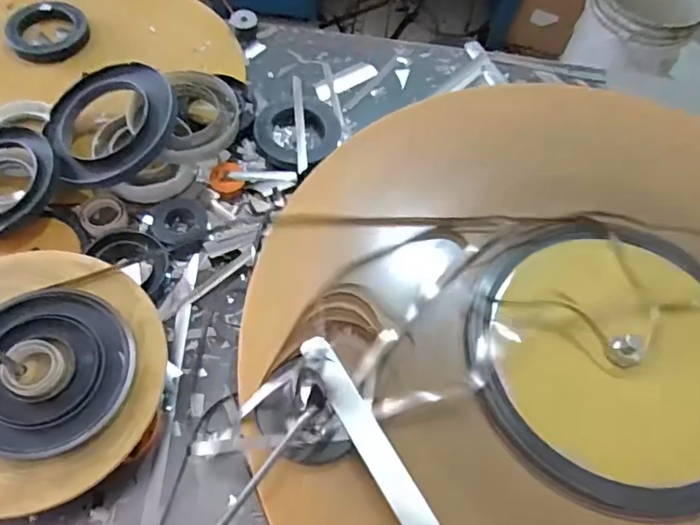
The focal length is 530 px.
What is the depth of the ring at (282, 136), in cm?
75.7
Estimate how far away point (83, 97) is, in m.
0.676
